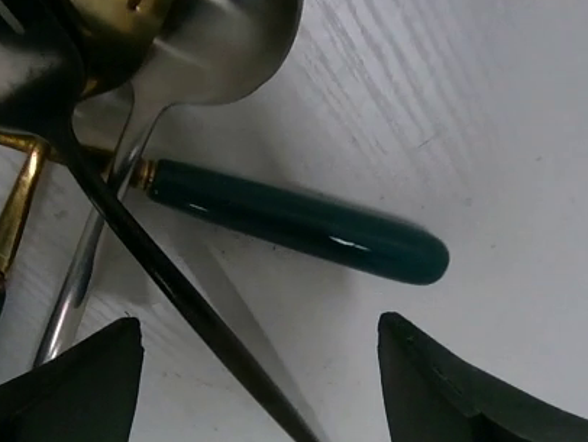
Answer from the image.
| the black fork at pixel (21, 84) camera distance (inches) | 4.4 |
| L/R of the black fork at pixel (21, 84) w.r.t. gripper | left |
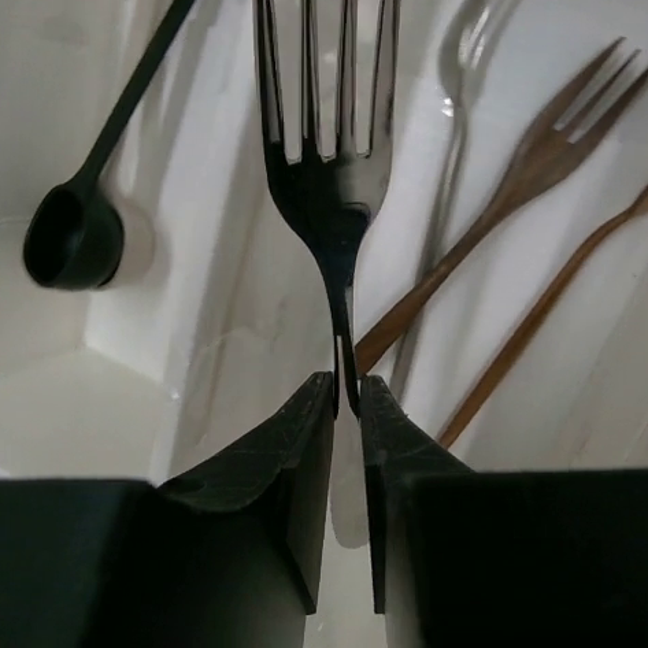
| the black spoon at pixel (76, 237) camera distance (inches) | 9.4 |
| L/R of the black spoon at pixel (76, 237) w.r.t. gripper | left |
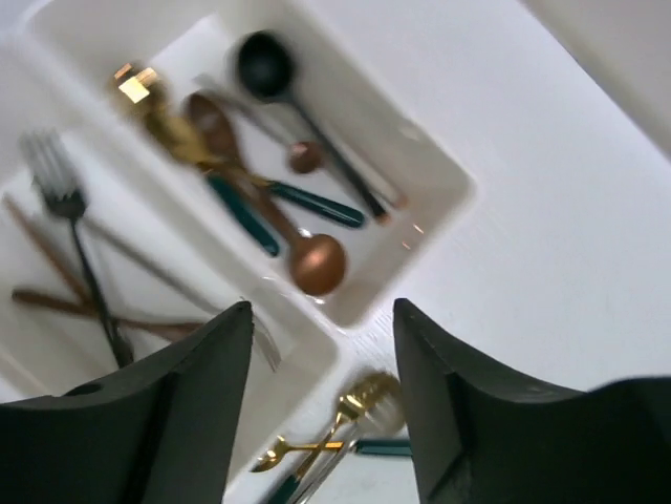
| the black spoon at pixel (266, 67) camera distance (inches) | 11.8 |
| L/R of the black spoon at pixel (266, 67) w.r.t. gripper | left |
